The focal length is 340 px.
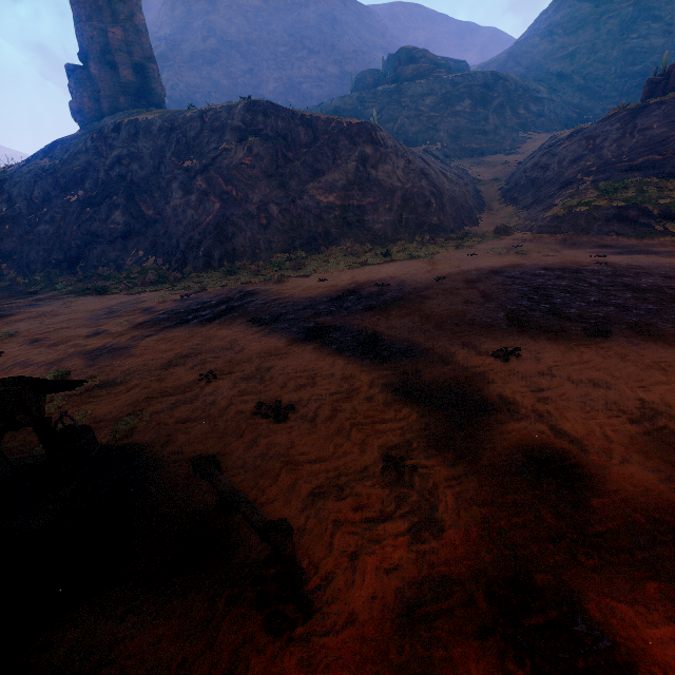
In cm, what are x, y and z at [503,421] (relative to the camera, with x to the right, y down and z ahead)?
(283, 143, 574)

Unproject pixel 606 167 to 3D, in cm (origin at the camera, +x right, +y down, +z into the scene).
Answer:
(1844, -1166, 2309)

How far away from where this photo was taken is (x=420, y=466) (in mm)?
5004

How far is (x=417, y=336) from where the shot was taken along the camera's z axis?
938 centimetres

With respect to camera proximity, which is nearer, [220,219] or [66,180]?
[220,219]

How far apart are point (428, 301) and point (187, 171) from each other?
26.5 m

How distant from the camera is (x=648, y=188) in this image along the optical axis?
19.5m

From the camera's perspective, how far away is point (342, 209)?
25359mm

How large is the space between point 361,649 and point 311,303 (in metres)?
11.5

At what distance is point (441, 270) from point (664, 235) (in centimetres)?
1089

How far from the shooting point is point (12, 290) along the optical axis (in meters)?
24.6

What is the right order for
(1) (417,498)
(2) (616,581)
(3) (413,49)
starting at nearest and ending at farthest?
(2) (616,581) → (1) (417,498) → (3) (413,49)

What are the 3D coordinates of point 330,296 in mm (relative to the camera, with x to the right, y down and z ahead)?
(-290, -1716, 14266)

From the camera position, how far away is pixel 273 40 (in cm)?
7744

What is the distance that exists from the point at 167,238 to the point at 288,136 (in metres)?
13.6

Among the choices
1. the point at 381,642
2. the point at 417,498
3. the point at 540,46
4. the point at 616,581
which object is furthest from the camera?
the point at 540,46

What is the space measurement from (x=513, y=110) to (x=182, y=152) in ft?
158

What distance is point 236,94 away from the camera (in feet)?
242

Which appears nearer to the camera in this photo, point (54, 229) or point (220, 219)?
point (220, 219)

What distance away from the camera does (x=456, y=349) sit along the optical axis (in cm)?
841

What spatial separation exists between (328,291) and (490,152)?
46717 millimetres

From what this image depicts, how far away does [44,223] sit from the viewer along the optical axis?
29.2m

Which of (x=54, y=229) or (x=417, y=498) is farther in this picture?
(x=54, y=229)
